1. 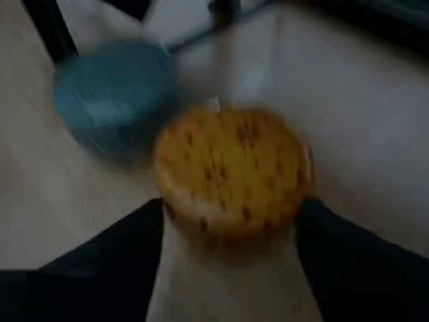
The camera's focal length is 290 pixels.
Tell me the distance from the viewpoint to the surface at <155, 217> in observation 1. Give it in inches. approx. 3.5 inches
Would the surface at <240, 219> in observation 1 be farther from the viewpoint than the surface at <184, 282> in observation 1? no
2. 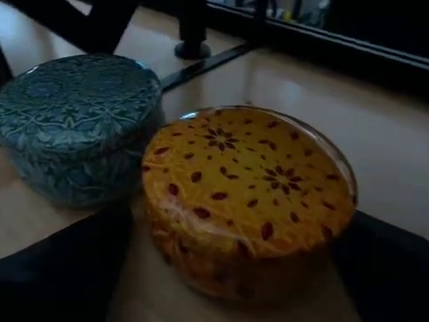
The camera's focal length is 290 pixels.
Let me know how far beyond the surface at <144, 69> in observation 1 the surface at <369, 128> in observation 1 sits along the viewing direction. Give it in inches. approx. 1.1 inches
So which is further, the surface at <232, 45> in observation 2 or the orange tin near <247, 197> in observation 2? the surface at <232, 45> in observation 2
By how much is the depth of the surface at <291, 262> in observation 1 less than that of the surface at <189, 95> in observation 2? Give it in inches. 2.4 inches
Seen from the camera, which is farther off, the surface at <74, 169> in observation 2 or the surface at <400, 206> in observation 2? the surface at <400, 206> in observation 2
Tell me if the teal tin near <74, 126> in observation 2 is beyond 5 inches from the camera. no
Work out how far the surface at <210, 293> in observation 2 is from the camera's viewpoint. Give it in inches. approx. 3.2 inches
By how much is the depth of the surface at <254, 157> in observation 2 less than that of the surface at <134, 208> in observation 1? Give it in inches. 1.9 inches
